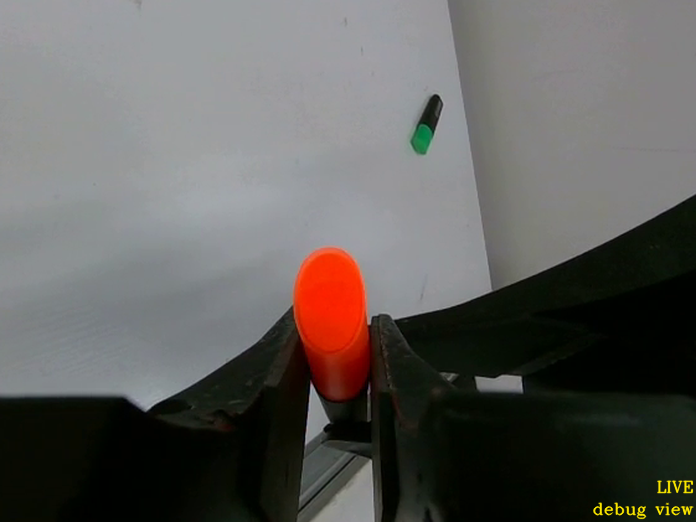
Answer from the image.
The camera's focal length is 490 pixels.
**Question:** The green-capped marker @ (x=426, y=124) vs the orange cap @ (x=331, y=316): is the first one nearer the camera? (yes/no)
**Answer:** no

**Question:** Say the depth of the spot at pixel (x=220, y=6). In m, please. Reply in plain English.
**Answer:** Maybe 0.398 m.

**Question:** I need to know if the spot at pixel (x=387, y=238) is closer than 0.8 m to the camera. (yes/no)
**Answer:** yes

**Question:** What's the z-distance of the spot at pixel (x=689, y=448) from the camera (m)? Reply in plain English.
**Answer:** It's roughly 0.031 m from the lens.

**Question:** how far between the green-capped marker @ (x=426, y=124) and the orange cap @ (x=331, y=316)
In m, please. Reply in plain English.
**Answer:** Straight line: 0.575 m.

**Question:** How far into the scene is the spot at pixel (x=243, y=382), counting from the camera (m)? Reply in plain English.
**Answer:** Maybe 0.088 m.

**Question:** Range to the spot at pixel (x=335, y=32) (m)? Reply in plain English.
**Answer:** 0.519 m or so.

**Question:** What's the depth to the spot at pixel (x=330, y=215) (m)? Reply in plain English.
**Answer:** Depth: 0.494 m.

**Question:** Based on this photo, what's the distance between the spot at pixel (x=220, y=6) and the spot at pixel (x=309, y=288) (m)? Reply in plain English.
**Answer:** Estimated: 0.369 m.

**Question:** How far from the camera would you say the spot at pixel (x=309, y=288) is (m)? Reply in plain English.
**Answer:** The camera is 0.113 m from the spot at pixel (x=309, y=288).

